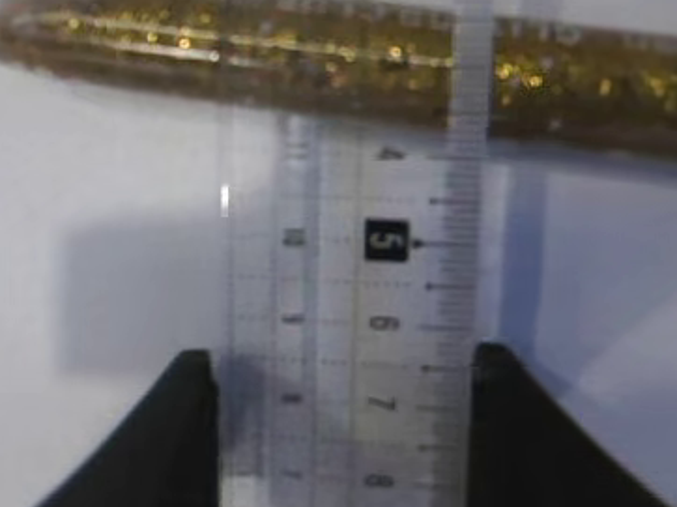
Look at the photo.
Input: Looking at this photo, what's the depth of the gold glitter glue at (638, 103)? Give it in m.
Output: 0.100m
Input: How far is point (511, 360) located from the gold glitter glue at (638, 103)? Give it in m.
Output: 0.035m
Input: Find the distance between point (388, 229) and point (326, 436). Give it in m.
Output: 0.027m
